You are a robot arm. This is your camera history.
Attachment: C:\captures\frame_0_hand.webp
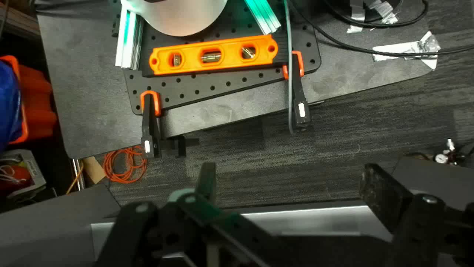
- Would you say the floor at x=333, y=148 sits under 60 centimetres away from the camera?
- no
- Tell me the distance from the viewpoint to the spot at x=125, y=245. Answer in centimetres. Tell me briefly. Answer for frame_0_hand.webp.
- The spot at x=125, y=245 sits about 8.8 centimetres away.
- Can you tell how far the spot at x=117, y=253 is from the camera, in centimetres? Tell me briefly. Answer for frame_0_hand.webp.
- 8.4 centimetres, roughly.
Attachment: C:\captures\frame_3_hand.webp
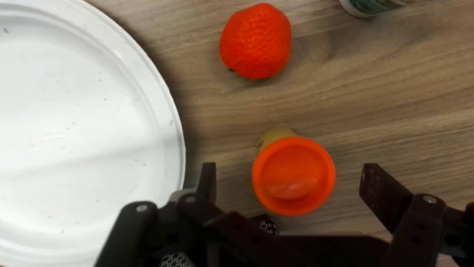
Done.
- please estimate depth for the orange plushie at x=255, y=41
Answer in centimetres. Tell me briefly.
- Roughly 15.3 centimetres from the viewpoint.
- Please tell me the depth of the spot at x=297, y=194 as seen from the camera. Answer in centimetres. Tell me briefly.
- Estimated at 16.6 centimetres.
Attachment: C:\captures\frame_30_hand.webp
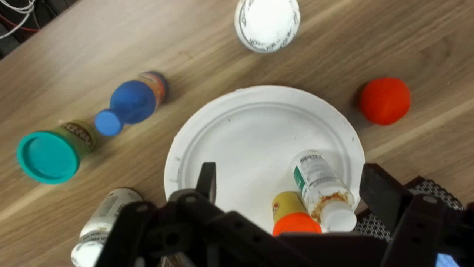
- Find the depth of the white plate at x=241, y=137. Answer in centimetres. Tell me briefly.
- Close to 29.6 centimetres.
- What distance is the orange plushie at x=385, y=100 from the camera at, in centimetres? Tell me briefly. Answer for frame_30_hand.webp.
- About 24.7 centimetres from the camera.
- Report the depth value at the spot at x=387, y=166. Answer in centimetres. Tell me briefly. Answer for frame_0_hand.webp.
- Depth: 119.0 centimetres.
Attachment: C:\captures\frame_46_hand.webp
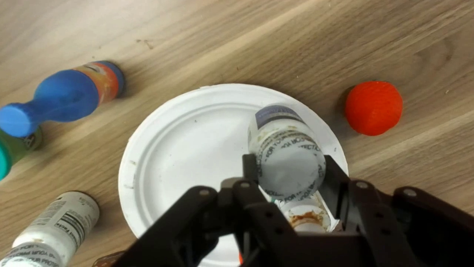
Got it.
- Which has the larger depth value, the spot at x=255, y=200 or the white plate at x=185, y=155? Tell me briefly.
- The white plate at x=185, y=155, I'd say.
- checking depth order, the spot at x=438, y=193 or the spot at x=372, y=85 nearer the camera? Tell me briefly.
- Going with the spot at x=372, y=85.
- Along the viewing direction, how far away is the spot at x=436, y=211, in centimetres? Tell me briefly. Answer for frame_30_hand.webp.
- Roughly 10.6 centimetres.
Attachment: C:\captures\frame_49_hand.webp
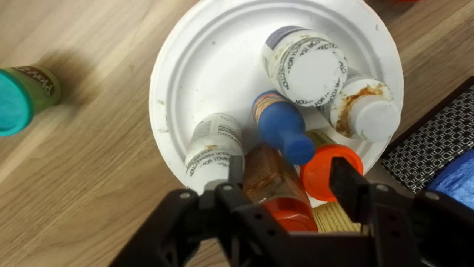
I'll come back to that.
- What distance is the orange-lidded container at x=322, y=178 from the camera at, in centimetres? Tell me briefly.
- 21.9 centimetres, roughly.
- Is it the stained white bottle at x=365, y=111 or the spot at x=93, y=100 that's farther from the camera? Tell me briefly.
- It's the spot at x=93, y=100.
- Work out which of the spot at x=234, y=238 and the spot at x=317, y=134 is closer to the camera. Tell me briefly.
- The spot at x=234, y=238 sits closer.
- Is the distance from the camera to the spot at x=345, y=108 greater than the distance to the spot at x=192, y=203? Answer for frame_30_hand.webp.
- yes
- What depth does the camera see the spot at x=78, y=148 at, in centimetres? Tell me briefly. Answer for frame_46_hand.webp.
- The camera is 26.2 centimetres from the spot at x=78, y=148.
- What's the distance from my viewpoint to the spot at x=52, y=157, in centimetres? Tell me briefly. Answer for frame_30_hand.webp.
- Estimated at 24.6 centimetres.
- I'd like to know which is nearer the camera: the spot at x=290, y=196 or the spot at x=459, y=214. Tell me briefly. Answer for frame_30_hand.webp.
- The spot at x=459, y=214 is closer.
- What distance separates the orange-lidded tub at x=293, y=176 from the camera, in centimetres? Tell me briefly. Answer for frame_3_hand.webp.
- Close to 16.4 centimetres.
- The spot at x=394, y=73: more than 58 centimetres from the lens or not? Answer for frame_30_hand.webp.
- no
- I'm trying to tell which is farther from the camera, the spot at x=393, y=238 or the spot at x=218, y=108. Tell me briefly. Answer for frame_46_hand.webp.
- My answer is the spot at x=218, y=108.
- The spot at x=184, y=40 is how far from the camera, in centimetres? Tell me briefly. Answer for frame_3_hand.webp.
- I'd say 19.3 centimetres.
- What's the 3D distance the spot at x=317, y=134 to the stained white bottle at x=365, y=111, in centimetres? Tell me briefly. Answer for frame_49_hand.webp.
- Close to 9.5 centimetres.
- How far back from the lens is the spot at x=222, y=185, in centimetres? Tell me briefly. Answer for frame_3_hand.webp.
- About 22.6 centimetres from the camera.
